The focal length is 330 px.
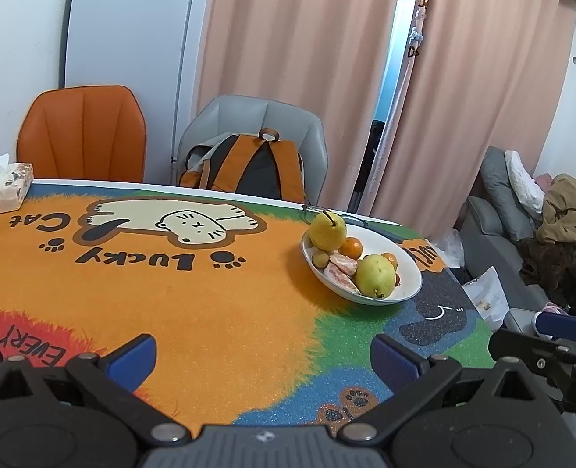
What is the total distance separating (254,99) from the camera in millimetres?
1039

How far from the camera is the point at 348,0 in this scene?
4.443 feet

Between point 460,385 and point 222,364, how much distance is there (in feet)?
0.961

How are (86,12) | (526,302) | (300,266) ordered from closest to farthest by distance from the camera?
1. (300,266)
2. (86,12)
3. (526,302)

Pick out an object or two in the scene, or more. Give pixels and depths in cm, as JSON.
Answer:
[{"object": "white bowl", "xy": [410, 269], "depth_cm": 52.6}, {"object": "tissue box", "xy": [7, 186], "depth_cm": 44.1}]

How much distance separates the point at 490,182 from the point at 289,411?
223.2 centimetres

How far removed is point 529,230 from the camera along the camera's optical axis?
173.4 centimetres

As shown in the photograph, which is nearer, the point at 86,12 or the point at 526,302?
the point at 86,12

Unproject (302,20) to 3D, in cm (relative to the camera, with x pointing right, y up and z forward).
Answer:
(9.3, 107.8, 139.4)

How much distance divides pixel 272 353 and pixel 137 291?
0.192 m

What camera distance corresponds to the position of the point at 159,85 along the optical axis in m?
1.058

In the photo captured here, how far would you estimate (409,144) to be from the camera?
5.809 ft

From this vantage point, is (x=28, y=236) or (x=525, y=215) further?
(x=525, y=215)

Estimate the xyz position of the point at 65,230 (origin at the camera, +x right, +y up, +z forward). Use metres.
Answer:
(-0.371, 0.012, 0.457)

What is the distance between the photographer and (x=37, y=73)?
784 mm

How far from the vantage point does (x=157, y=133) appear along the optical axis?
114.4 cm

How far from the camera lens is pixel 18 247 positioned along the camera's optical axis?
39.2cm

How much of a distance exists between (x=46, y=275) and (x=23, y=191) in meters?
0.274
